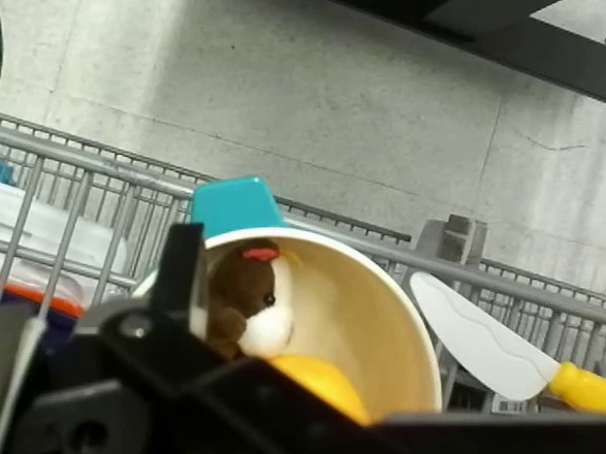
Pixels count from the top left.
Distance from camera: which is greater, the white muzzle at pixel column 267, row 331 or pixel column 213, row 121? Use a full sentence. Between the white muzzle at pixel column 267, row 331 and pixel column 213, row 121, the more distant from the lens is pixel column 213, row 121.
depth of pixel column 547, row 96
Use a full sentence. The range from the camera to pixel column 547, row 96 is 109.3 centimetres.
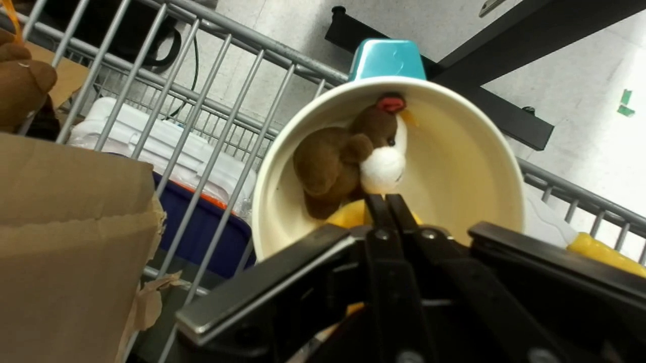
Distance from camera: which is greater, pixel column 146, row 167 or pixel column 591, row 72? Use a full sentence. Between pixel column 146, row 167 and pixel column 591, row 72, the more distant from the lens is pixel column 591, row 72.
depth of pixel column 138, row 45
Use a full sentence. The range from the camera to pixel column 138, row 45 is 78.9 centimetres.
